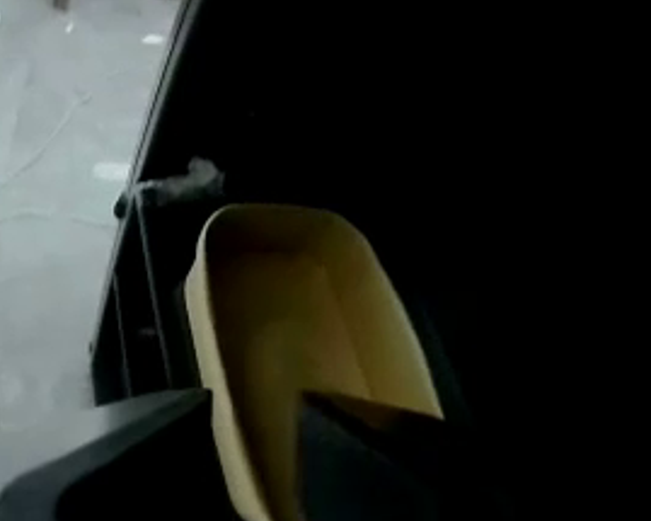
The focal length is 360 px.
Input: Please determine whether pixel [18, 165] is closer to the camera than pixel [143, 64].
A. No
B. Yes
Output: B.
Input: Tell me how far it is between pixel [54, 345] and pixel [143, 64].
A. 56 centimetres
B. 191 centimetres
C. 31 centimetres
D. 104 centimetres
Output: D.
Input: Would pixel [20, 408] be farther from the viewpoint than pixel [83, 20]?
A. Yes
B. No
Output: B.
Input: Depth reading at pixel [1, 308]?
A. 39 centimetres
B. 58 centimetres
Output: B.
Input: What is the depth value of pixel [54, 345]?
A. 29 centimetres
B. 63 centimetres
Output: B.
Input: In this picture, how far from the camera is pixel [107, 95]?
A. 46 centimetres
B. 96 centimetres
Output: B.
